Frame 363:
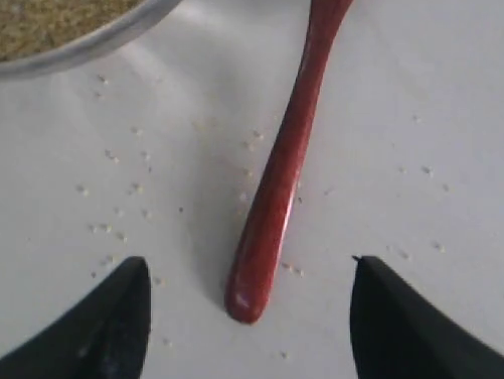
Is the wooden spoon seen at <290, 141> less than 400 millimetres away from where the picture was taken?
yes

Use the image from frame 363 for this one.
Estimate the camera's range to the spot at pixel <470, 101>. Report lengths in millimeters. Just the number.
177

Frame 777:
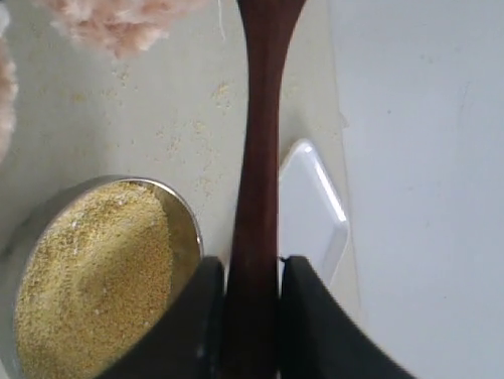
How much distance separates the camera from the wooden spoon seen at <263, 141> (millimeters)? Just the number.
109

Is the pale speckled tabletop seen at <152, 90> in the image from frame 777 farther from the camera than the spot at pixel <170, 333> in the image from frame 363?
yes

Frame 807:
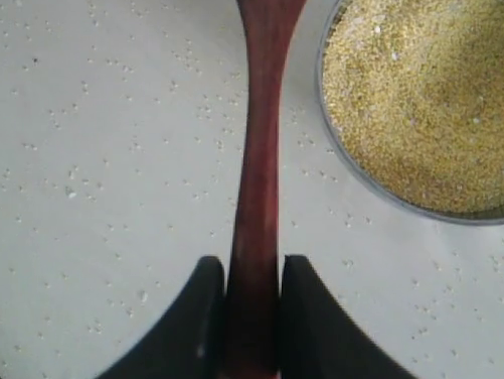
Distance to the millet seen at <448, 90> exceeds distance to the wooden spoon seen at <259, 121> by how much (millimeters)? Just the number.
141

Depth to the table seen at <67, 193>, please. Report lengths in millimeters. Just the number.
295

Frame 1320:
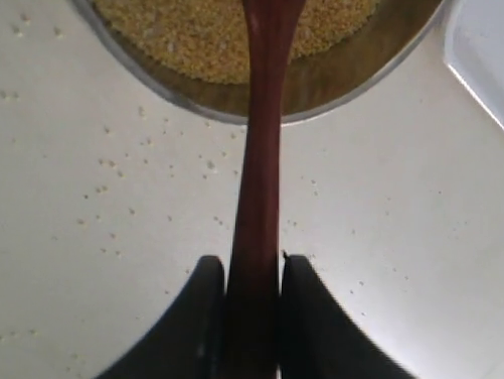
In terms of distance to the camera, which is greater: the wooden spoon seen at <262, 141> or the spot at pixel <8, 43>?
spot at pixel <8, 43>

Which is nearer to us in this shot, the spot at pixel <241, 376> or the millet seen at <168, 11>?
spot at pixel <241, 376>

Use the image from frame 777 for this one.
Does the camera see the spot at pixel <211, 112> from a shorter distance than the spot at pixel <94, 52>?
no

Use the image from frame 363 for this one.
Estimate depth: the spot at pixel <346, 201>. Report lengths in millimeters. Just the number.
179

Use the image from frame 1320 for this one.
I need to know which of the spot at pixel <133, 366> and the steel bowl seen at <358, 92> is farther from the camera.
steel bowl seen at <358, 92>

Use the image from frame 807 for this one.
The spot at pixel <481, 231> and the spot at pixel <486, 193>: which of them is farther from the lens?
spot at pixel <481, 231>

